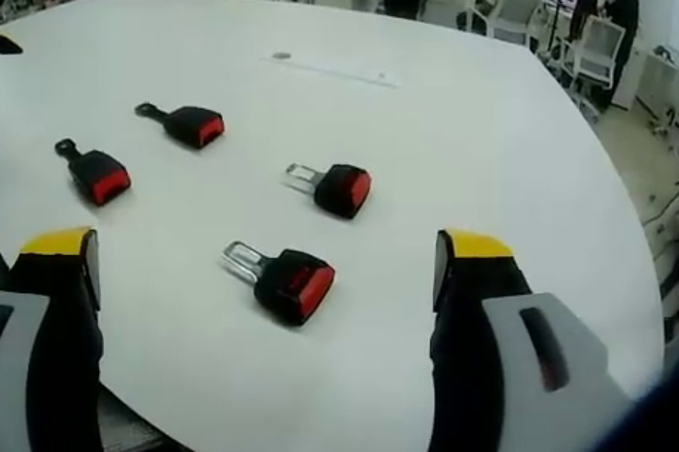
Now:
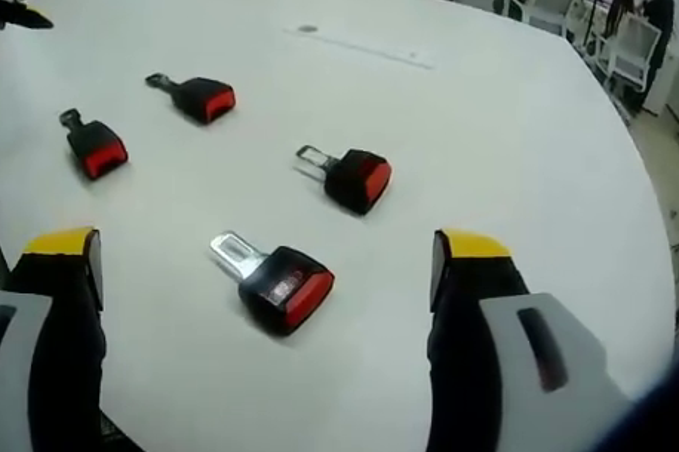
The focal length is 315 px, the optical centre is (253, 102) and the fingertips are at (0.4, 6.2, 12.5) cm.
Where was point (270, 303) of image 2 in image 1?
[285, 296]
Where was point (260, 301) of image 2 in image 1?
[275, 296]
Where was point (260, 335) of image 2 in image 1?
[275, 326]
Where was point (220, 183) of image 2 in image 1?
[219, 201]
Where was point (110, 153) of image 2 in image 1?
[115, 180]
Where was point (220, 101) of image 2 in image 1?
[210, 128]
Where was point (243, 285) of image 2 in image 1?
[258, 284]
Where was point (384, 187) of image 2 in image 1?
[366, 195]
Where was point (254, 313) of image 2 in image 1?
[268, 308]
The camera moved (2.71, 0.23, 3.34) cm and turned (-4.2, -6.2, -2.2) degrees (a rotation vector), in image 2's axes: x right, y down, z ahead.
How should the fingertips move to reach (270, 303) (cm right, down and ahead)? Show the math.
Same point in image 1: (285, 296)
Lens distortion: significant, but it mostly cancels in the depth
Without the rotation = (285, 296) rotated by (4.2, 6.2, 2.2) degrees = (311, 270)
Disparity in x = 311 - 270 = 41 px
Pixels from centre = 311 - 253 = 58 px
Depth = (focal length * move right - pixels from centre * move ahead) / disparity = (315 * 2.71 - 58 * 3.34) / 41 = (853.65 - 193.72) / 41 = 659.93 / 41 = 16.1 cm
Right of the camera: about 1.0 cm
Down from the camera: about 12.1 cm
From the fingertips = (right, down, depth) - fingertips = (1.0, 12.1, 16.1) - (0.4, 6.2, 12.5) = (0.6, 5.9, 3.6) cm
Between the fingers? no
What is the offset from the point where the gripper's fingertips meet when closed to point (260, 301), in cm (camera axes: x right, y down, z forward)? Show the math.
Same point in image 1: (275, 296)
Lens distortion: significant, but it mostly cancels in the depth
Without the rotation = (275, 296) rotated by (4.2, 6.2, 2.2) degrees = (301, 269)
Disparity in x = 301 - 260 = 41 px
Pixels from centre = 301 - 253 = 48 px
Depth = (focal length * move right - pixels from centre * move ahead) / disparity = (315 * 2.71 - 48 * 3.34) / 41 = (853.65 - 160.32) / 41 = 693.33 / 41 = 16.9 cm
Right of the camera: about 0.4 cm
Down from the camera: about 12.5 cm
From the fingertips = (right, down, depth) - fingertips = (0.4, 12.5, 16.9) - (0.4, 6.2, 12.5) = (0.0, 6.3, 4.4) cm
Between the fingers? no
